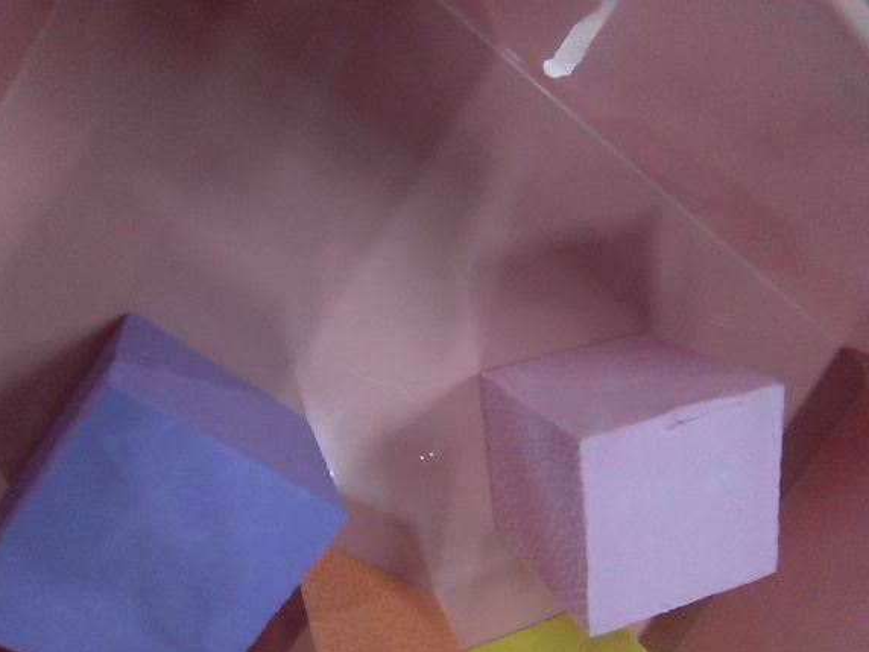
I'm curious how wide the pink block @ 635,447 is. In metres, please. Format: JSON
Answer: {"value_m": 0.090}
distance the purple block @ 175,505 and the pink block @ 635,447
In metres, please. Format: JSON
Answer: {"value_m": 0.112}
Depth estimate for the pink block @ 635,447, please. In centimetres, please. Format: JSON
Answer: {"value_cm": 18.0}
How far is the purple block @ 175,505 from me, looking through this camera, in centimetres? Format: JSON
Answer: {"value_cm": 14.8}
